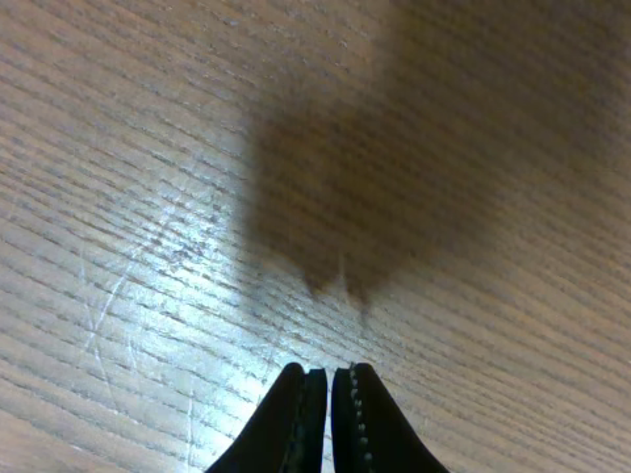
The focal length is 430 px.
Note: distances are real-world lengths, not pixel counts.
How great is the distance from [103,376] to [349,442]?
0.083 metres

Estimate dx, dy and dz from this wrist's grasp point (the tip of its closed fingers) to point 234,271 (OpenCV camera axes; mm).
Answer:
(-24, -25, 20)

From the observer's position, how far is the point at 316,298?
0.384ft

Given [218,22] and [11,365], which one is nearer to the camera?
[218,22]

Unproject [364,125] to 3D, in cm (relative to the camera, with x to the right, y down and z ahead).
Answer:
(1.2, -2.8, 10.6)

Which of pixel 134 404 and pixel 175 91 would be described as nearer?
pixel 175 91

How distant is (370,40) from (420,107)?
20 millimetres

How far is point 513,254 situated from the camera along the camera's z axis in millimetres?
114

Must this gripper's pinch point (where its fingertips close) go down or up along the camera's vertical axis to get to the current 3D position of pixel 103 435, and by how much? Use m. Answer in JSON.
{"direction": "down", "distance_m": 0.025}

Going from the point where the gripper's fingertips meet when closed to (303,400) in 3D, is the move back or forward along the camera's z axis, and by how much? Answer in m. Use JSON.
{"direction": "back", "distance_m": 0.019}

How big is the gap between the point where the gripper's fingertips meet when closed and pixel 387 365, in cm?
3.3

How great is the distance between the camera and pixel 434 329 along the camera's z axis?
119 mm

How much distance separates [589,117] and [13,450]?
0.186 m

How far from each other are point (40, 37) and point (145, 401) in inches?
3.88

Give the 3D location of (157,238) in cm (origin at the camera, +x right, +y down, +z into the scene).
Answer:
(-4.1, 0.1, 11.3)

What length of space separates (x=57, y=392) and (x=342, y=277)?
0.089 metres

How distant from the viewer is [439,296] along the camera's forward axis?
0.117 m

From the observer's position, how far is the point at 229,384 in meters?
0.123

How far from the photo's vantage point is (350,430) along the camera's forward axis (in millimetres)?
74

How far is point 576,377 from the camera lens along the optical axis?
0.405 ft

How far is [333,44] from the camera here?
10.1 cm

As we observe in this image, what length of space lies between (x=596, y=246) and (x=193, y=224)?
0.356 feet

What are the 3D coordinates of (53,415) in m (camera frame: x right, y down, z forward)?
(-0.077, 0.052, 0.126)

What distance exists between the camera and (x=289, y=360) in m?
0.122
